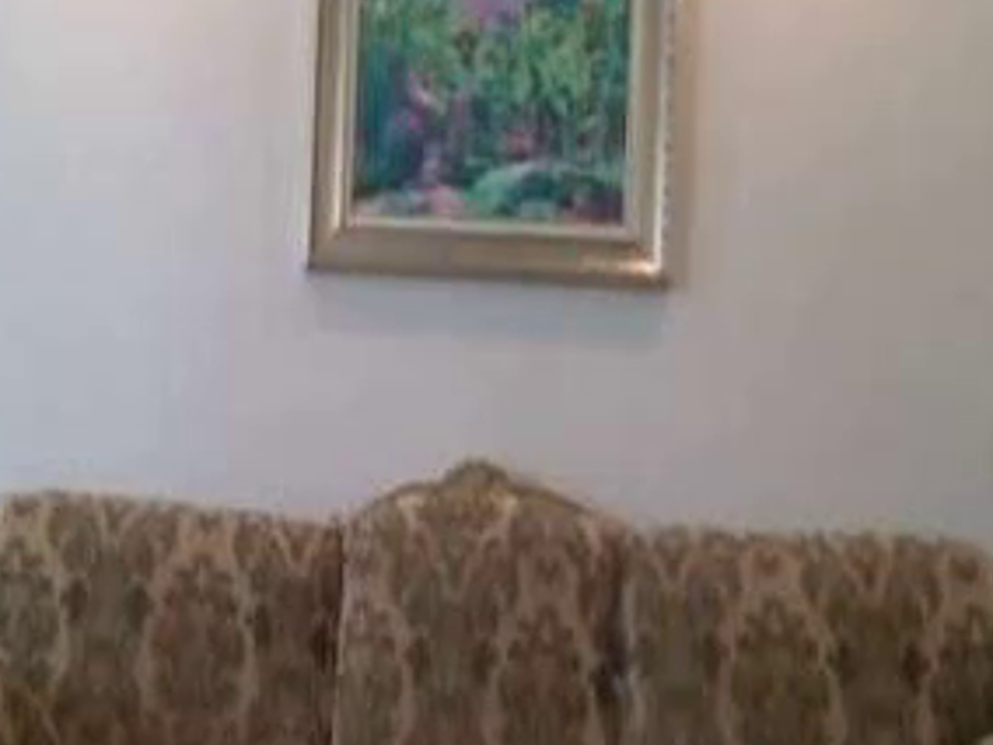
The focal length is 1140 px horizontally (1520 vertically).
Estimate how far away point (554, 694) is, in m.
2.12
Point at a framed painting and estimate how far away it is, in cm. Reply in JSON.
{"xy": [498, 82], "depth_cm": 249.2}
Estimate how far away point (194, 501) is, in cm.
248.4
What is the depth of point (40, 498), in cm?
224.9
